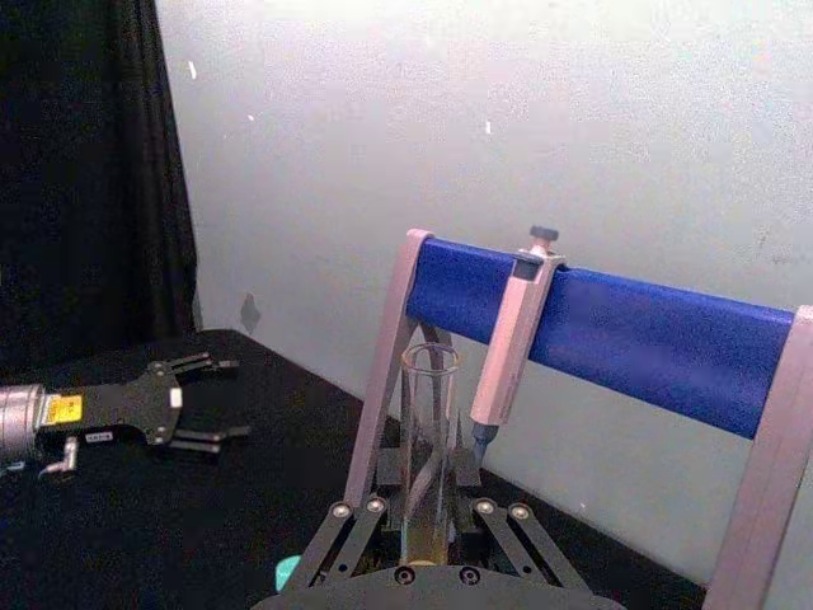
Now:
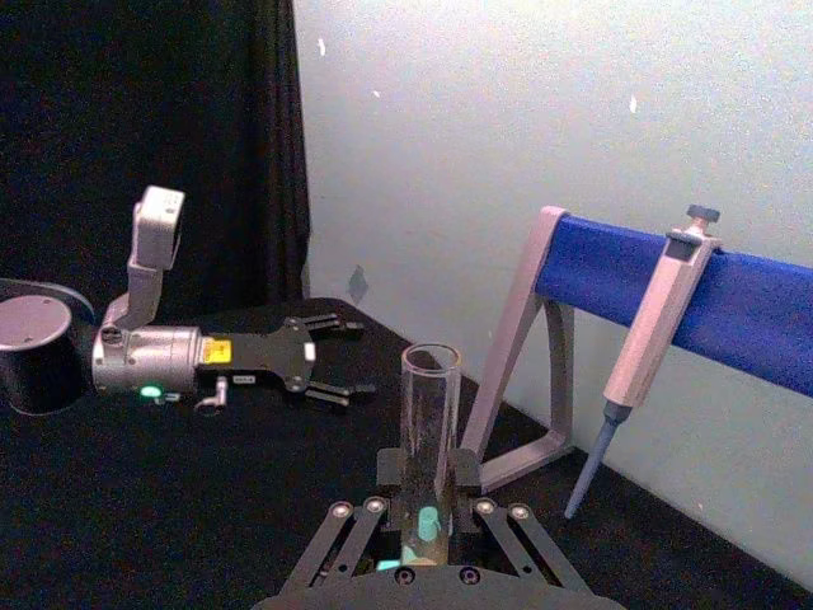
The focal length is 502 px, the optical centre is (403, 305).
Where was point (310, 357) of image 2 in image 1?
[176, 404]
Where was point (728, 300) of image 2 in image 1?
[573, 314]
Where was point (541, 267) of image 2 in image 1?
[410, 288]
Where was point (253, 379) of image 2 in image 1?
[110, 435]
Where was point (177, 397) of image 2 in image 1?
[22, 465]
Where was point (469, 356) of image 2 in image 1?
[358, 378]
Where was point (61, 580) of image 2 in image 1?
out of view
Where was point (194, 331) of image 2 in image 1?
[35, 389]
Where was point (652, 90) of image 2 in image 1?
[503, 114]
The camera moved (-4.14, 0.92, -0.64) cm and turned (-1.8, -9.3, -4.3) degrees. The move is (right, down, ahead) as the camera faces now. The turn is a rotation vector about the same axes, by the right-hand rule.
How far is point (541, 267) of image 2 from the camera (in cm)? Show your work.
Same point in image 1: (410, 288)
Lens distortion: small
Without the rotation = (410, 288) rotated by (1.8, 9.3, 4.3) degrees = (494, 275)
Parallax in x = 494 - 541 = -47 px
Pixels from centre = 494 - 403 = 91 px
Depth = (focal length · move right - pixels from centre · move ahead) / parallax = (502 · (-4.14) - 91 · (-0.64)) / (-47) = (-2078.28 - (-58.24)) / (-47) = -2020.04 / (-47) = 43.0 cm
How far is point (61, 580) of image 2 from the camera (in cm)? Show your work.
Same point in image 1: out of view, so can't triangulate
Depth ≈ 36.5 cm
